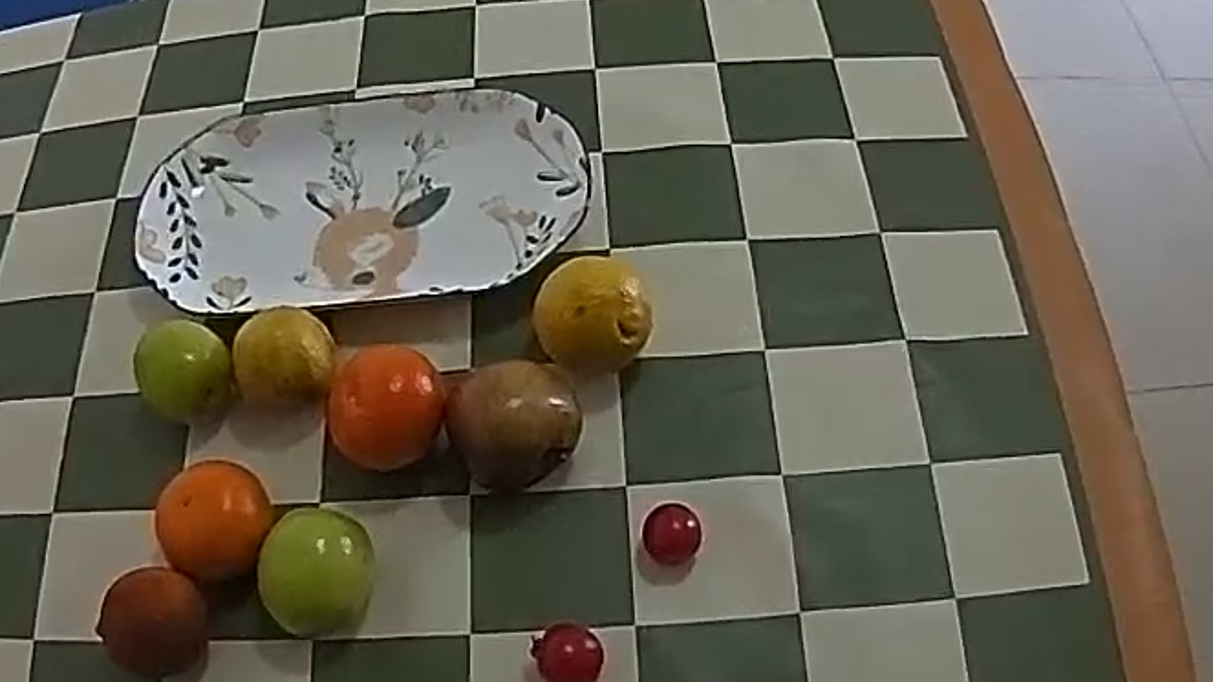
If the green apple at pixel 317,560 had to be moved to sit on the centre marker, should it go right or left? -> right
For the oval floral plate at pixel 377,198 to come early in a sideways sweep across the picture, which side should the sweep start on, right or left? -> left
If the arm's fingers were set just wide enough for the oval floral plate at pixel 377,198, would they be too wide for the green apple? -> yes
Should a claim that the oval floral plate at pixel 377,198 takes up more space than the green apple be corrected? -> no
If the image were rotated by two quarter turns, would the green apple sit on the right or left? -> right
